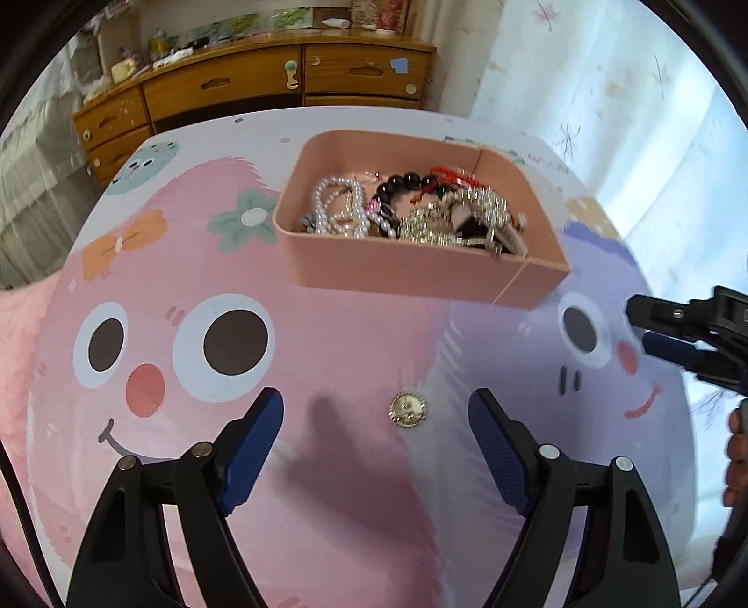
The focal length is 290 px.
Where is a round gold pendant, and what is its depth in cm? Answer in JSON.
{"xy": [407, 409], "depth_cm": 14.6}
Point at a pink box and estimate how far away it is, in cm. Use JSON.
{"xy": [412, 276], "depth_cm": 16.3}
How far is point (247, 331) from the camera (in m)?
0.158
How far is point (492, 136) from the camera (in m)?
0.332
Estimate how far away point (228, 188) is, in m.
0.218
